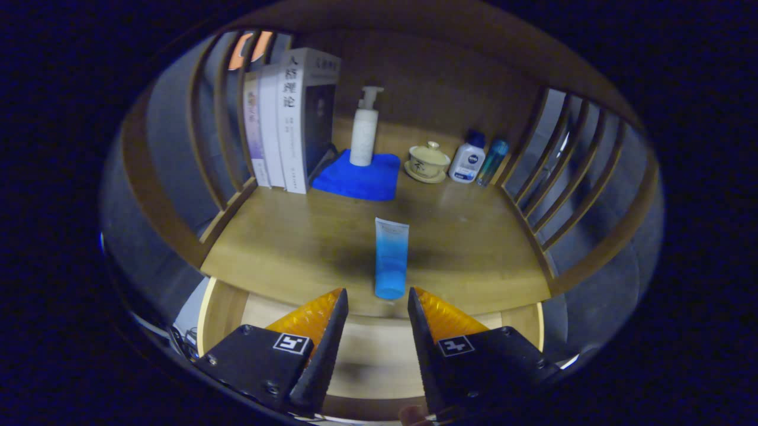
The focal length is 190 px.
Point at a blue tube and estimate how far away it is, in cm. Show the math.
Pixel: (391, 258)
Endpoints: (375, 258), (407, 258)
Apparent size = 407 - 375 = 32 px
Real size ~ 3.5 cm
Depth = focal length * real size / apparent size = 190 * 3.5 / 32 = 20.8 cm
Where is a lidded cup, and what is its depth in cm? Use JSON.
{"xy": [427, 161], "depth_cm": 33.4}
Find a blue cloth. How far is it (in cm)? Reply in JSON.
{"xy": [361, 177], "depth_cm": 32.5}
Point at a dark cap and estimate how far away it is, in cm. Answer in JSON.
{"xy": [476, 139], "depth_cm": 33.4}
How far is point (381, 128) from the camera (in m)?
0.358
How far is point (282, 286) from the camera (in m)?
0.177
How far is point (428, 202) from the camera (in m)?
0.336
